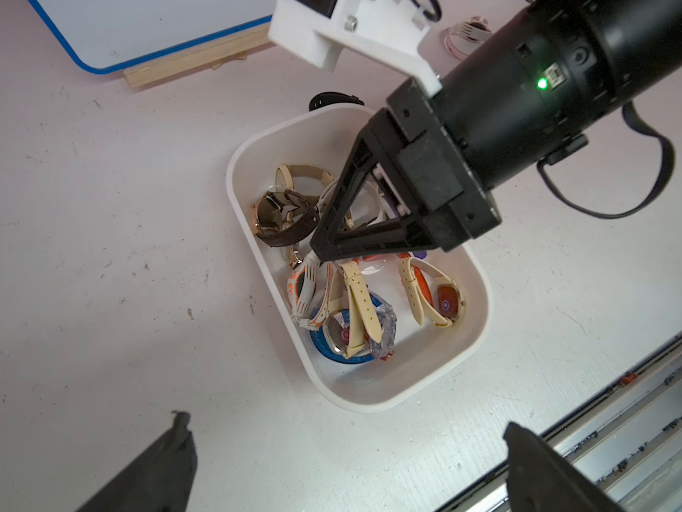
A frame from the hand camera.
<question>Distance of point [349, 46] from the lens?
(a) 16.0 cm
(b) 11.1 cm
(c) 7.7 cm
(d) 5.4 cm</question>
<answer>(a) 16.0 cm</answer>
<question>How far does point [633, 285] lie from the point of view of this shot?
(a) 50.9 cm
(b) 35.3 cm</question>
<answer>(b) 35.3 cm</answer>
<question>the depth at point [562, 104]?
(a) 13.4 cm
(b) 19.8 cm</question>
<answer>(a) 13.4 cm</answer>
<question>How far does the camera sit from point [190, 474]?
(a) 4.8 cm
(b) 9.9 cm
(c) 2.3 cm
(d) 20.6 cm</question>
<answer>(b) 9.9 cm</answer>
<question>how far point [629, 73] from point [324, 113]
(a) 2.9 cm
(b) 11.8 cm
(c) 5.8 cm
(d) 24.0 cm</question>
<answer>(d) 24.0 cm</answer>
<question>Compare the depth of point [244, 97] and point [629, 73]; which is closer to the camera?
(a) point [629, 73]
(b) point [244, 97]</question>
<answer>(a) point [629, 73]</answer>
<question>Can you tell how far point [324, 113] is from the camera?
(a) 59.7 cm
(b) 32.2 cm
(c) 17.3 cm</question>
<answer>(b) 32.2 cm</answer>
